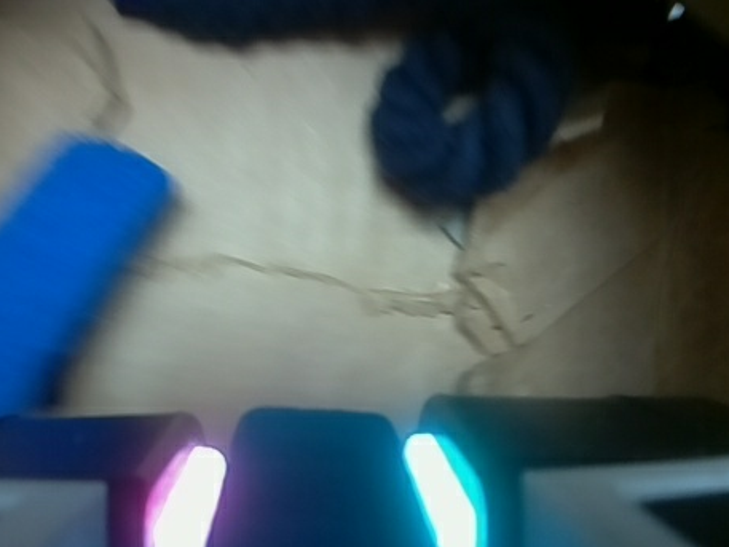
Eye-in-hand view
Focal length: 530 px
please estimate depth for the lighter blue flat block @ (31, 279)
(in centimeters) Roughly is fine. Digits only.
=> 11
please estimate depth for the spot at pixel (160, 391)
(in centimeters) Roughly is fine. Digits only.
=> 13
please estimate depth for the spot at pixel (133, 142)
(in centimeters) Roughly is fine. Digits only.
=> 13
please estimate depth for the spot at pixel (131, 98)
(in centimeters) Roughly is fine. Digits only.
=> 13
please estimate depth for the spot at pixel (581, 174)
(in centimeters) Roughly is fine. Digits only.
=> 14
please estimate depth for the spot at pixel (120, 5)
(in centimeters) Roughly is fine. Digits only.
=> 13
